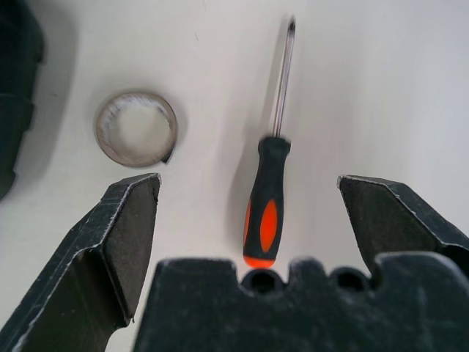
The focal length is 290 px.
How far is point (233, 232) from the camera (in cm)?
21.4
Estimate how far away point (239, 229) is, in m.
0.21
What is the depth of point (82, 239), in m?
0.06
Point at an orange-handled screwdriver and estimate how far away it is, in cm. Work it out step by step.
Pixel: (264, 214)
Edge pixels: (260, 141), (290, 145)
Apparent size = sqrt((290 - 260)^2 + (145 - 141)^2) = 30 px
Actual size ≈ 2.2 cm
Depth = focal length * actual size / apparent size = 290 * 2.2 / 30 = 21.3 cm
